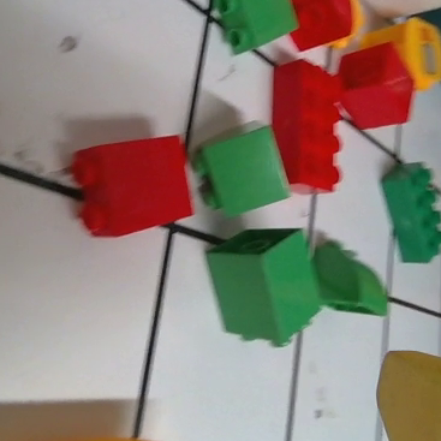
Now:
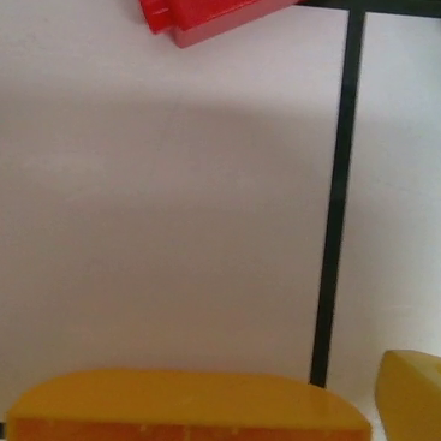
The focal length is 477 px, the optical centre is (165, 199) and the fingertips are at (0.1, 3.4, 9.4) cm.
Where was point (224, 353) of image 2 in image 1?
[90, 424]
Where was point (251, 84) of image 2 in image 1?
[124, 262]
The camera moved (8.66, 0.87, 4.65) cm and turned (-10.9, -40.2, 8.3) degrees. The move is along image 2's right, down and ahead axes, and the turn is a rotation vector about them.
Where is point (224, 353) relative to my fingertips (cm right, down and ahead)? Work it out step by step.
Match in image 1: (90, 424)
Lens distortion: small
Corrected for the turn = (90, 424) rotated by (10.9, 40.2, -8.3) degrees = (480, 329)
Shift in x = 480 - 224 = 256 px
Pixels from centre = 480 - 165 = 315 px
Depth = (focal length * move right - pixels from centre * move ahead) / shift = (477 * 8.66 - 315 * 4.65) / 256 = (4130.82 - 1464.75) / 256 = 2666.07 / 256 = 10.4 cm
Right of the camera = (x - centre x) * depth / focal length = (224 - 165) * 10.4 / 477 = 1.3 cm
Down from the camera = (y - centre y) * depth / focal length = (353 - 199) * 10.4 / 477 = 3.4 cm
Offset = (right, down, depth) - fingertips = (1.3, 3.4, 10.4) - (0.1, 3.4, 9.4) = (1.2, 0.0, 1.0) cm
Would closing now pinch that exact spot? maybe
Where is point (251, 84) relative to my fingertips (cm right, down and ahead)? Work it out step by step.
Match in image 1: (124, 262)
Lens distortion: small
Corrected for the turn = (124, 262) rotated by (10.9, 40.2, -8.3) degrees = (506, 148)
Shift in x = 506 - 251 = 255 px
Pixels from centre = 506 - 165 = 341 px
Depth = (focal length * move right - pixels from centre * move ahead) / shift = (477 * 8.66 - 341 * 4.65) / 255 = (4130.82 - 1585.65) / 255 = 2545.17 / 255 = 10.0 cm
Right of the camera = (x - centre x) * depth / focal length = (251 - 165) * 10.0 / 477 = 1.8 cm
Down from the camera = (y - centre y) * depth / focal length = (84 - 199) * 10.0 / 477 = -2.4 cm
Offset = (right, down, depth) - fingertips = (1.8, -2.4, 10.0) - (0.1, 3.4, 9.4) = (1.7, -5.8, 0.6) cm
Would closing now pinch that exact spot? no
